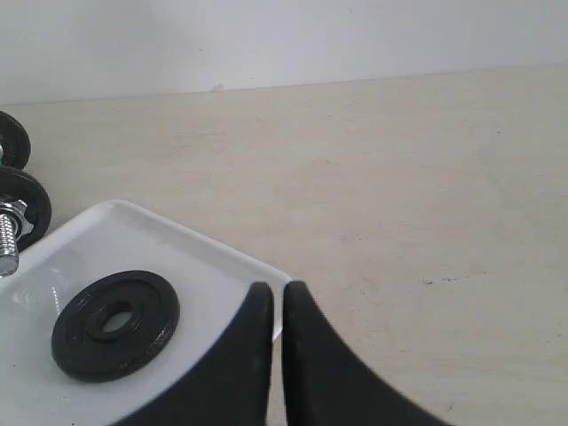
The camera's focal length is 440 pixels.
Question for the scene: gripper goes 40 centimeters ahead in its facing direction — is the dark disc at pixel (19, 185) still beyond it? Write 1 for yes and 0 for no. 0
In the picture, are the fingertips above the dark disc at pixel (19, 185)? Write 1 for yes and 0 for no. 0
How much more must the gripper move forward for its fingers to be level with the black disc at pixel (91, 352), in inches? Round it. 6
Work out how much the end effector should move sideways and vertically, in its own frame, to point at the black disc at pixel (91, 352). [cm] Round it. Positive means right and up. [-13, -14]
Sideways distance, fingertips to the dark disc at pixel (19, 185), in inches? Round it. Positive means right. -9
